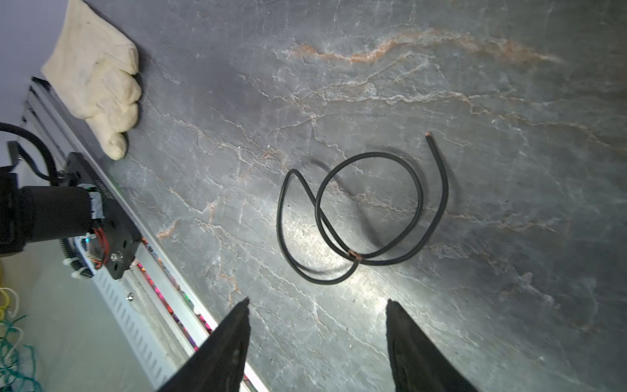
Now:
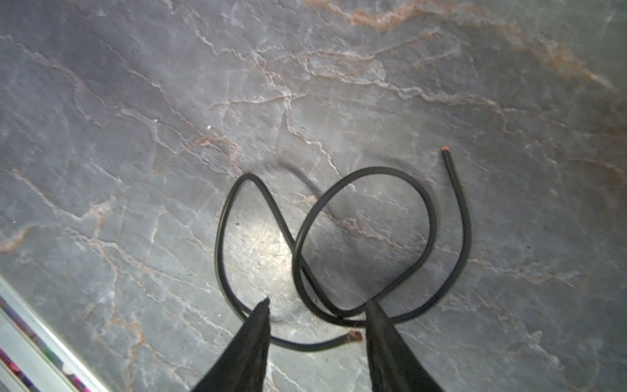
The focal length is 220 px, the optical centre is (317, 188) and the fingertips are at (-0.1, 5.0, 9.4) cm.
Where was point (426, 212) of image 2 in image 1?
[413, 182]
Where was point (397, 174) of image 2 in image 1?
[386, 156]
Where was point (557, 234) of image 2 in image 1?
[531, 187]
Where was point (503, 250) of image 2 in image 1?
[484, 205]
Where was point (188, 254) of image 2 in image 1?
[260, 228]
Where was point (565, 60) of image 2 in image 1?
[515, 50]
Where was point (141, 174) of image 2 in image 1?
[232, 181]
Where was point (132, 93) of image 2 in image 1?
[226, 133]
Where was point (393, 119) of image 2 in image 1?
[384, 120]
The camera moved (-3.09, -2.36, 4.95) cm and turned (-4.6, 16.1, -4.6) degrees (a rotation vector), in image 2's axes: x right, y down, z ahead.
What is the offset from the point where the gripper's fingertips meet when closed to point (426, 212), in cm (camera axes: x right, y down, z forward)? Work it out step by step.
Match in image 1: (413, 182)
Lens distortion: small
Corrected for the turn = (413, 182) rotated by (4.6, -16.1, 4.6) degrees = (347, 170)
Disparity in x = 347 − 426 = -79 px
Pixels from centre = 347 − 317 = 30 px
Depth = (focal length × move right − pixels from centre × move ahead) / disparity = (220 × (-3.09) − 30 × 4.95) / (-79) = (-679.8 − 148.5) / (-79) = -828.3 / (-79) = 10.5 cm
Right of the camera = (x − centre x) × depth / focal length = (426 − 317) × 10.5 / 220 = 5.2 cm
Down from the camera = (y − centre y) × depth / focal length = (212 − 188) × 10.5 / 220 = 1.1 cm
Offset = (right, down, depth) − fingertips = (5.2, 1.1, 10.5) − (-0.1, 5.0, 9.4) = (5.3, -3.9, 1.1) cm
Between the fingers? no
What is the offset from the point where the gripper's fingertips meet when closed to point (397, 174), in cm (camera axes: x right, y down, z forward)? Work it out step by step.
Match in image 1: (386, 156)
Lens distortion: small
Corrected for the turn = (386, 156) rotated by (4.6, -16.1, 4.6) degrees = (325, 143)
Disparity in x = 325 − 397 = -72 px
Pixels from centre = 325 − 317 = 8 px
Depth = (focal length × move right − pixels from centre × move ahead) / disparity = (220 × (-3.09) − 8 × 4.95) / (-72) = (-679.8 − 39.6) / (-72) = -719.4 / (-72) = 10.0 cm
Right of the camera = (x − centre x) × depth / focal length = (397 − 317) × 10.0 / 220 = 3.6 cm
Down from the camera = (y − centre y) × depth / focal length = (174 − 188) × 10.0 / 220 = -0.6 cm
Offset = (right, down, depth) − fingertips = (3.6, -0.6, 10.0) − (-0.1, 5.0, 9.4) = (3.7, -5.6, 0.6) cm
Between the fingers? no
